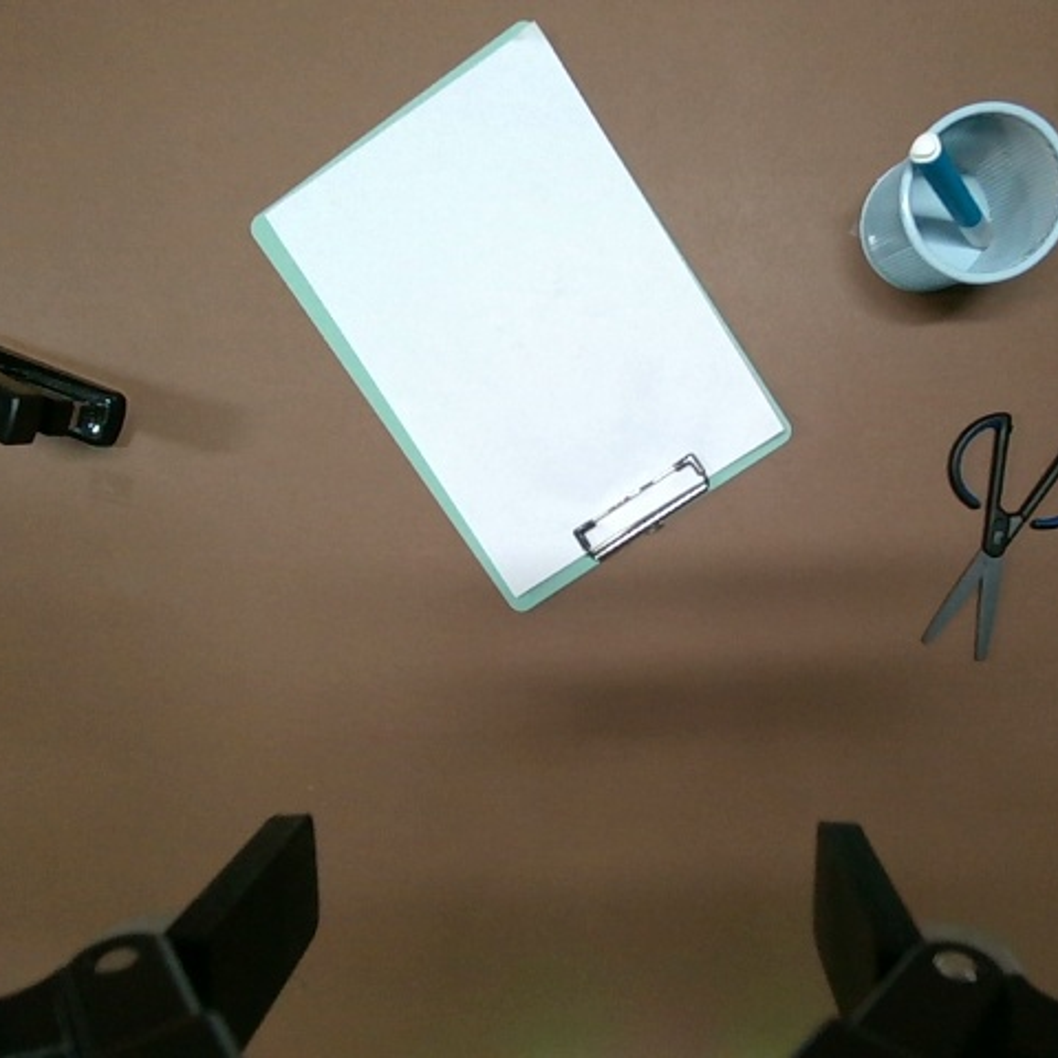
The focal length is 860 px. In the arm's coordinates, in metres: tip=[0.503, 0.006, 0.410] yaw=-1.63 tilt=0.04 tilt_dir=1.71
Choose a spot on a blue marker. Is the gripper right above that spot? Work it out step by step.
Blue marker: pixel (929, 159)
Going straight down, the gripper lands at: (632, 545)
Error right in the image ≈ 0.152 m
Error up in the image ≈ 0.209 m
Image right, in the arm's axes = (cos(yaw), sin(yaw)) = (cos(-1.63), sin(-1.63)) = (-0.059, -0.998)
Image up, in the arm's axes = (-sin(yaw), cos(yaw)) = (0.998, -0.059)
Move = error right × image right + error up × image up = 0.152 × (-0.059, -0.998) + 0.209 × (0.998, -0.059) = (0.200, -0.164) m
Goal = tip + move = (0.503, 0.006) + (0.200, -0.164) = (0.703, -0.158) m
Distance to move = √(0.200² + (-0.164)²) = 0.259 m
Lined up (within 0.02 m)? 0.259 ≥ 0.02, so no
